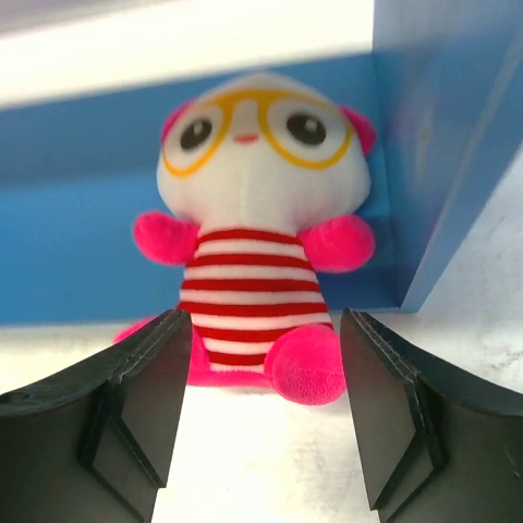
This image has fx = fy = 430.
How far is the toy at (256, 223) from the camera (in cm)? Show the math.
Real span ~ 17.0 cm
Edges: (222, 385), (287, 78)
Span in the image = sqrt((287 - 222)**2 + (385 - 78)**2) = 314 px
Depth = focal length * real span / span in the image = 430 * 17.0 / 314 = 23.3 cm
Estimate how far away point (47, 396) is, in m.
0.073
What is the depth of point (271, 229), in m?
0.220
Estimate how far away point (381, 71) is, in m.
0.271
